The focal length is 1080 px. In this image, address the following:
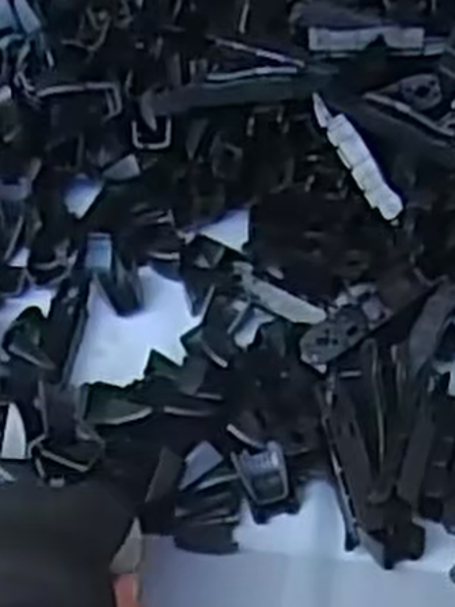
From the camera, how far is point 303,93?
48.0 centimetres

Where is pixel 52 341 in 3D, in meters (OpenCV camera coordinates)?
(-0.073, 0.017, 0.460)

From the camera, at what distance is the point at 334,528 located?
1.284ft

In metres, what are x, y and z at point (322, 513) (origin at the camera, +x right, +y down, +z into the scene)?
(0.035, 0.078, 0.397)

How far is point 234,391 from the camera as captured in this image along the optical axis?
16.56 inches

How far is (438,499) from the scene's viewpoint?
0.386m

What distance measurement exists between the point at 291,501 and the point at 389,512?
4.0 centimetres

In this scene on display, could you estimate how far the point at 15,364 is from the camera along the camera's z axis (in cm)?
44.7

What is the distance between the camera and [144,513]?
0.381 m

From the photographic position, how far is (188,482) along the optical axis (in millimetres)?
400

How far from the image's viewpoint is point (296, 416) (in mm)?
399

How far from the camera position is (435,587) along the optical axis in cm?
37.4

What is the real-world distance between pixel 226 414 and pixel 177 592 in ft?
0.236

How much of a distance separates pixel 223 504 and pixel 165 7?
0.849 ft

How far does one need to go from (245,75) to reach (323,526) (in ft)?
0.694

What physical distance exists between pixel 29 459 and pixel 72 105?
186mm

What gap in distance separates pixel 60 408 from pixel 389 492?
0.437 feet

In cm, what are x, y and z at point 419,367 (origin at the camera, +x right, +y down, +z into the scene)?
(7.5, 2.5, 42.0)
